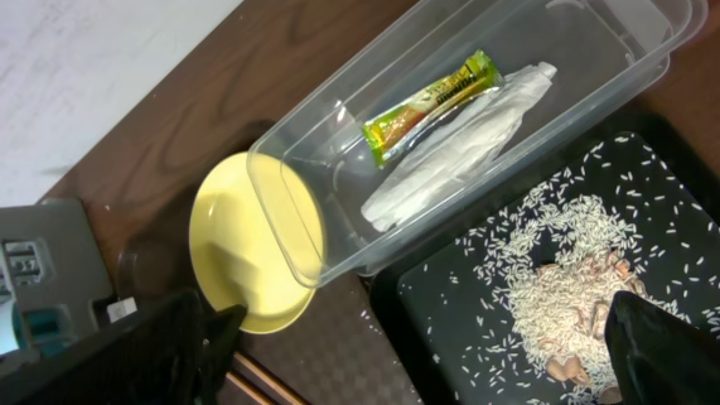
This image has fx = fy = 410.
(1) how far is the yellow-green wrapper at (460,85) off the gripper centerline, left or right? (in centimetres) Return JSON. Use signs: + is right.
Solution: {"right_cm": 5.1}
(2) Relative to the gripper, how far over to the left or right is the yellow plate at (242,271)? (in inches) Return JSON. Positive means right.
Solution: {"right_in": -6.9}
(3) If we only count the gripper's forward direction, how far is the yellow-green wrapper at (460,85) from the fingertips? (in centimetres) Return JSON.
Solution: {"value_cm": 28.6}
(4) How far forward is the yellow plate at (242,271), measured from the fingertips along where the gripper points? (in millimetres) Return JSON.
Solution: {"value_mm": 293}
